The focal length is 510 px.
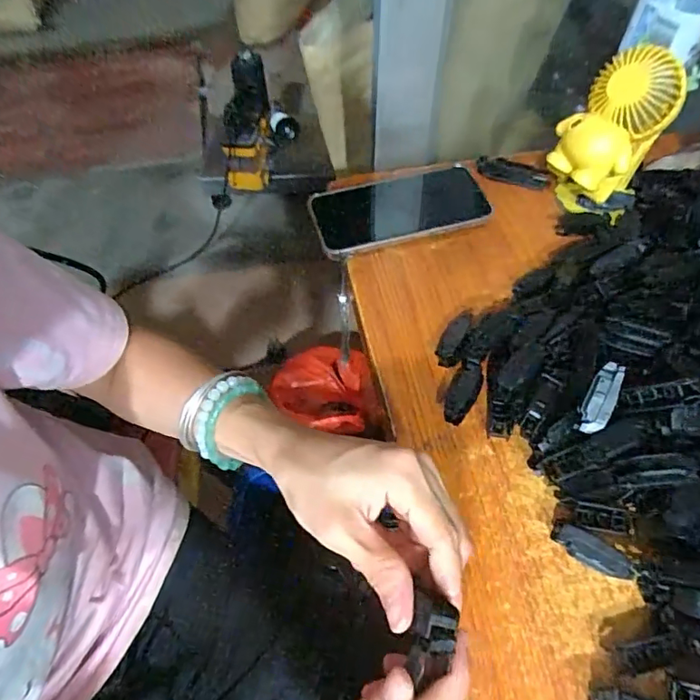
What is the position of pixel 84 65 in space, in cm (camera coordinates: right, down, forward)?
(-90.1, -96.5, 174.9)

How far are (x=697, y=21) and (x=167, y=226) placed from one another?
48.45 inches

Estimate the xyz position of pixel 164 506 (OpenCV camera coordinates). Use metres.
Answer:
(-0.162, 0.137, 0.450)

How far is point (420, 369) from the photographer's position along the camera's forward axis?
41.1 centimetres

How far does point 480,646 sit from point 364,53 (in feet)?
2.00

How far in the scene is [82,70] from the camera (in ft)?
5.69

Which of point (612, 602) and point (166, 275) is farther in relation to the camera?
point (166, 275)

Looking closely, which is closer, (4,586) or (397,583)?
(397,583)

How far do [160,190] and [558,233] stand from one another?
123.0 cm

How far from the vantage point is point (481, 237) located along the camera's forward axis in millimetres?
488

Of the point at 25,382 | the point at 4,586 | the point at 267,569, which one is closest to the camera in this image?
the point at 4,586

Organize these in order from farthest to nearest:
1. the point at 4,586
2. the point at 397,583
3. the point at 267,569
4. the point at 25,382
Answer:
the point at 267,569 → the point at 25,382 → the point at 4,586 → the point at 397,583

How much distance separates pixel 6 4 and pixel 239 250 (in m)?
1.27

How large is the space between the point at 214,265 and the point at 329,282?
0.32 metres

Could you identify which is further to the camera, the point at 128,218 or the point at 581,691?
the point at 128,218

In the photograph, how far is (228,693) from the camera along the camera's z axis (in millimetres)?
402

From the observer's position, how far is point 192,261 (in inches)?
52.50

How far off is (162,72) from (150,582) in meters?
1.82

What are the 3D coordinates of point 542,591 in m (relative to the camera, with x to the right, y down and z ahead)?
(0.120, 0.151, 0.322)

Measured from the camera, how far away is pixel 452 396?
394 mm

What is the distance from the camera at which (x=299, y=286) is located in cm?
129.5

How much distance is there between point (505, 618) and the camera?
0.31m

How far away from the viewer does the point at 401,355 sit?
1.377 feet
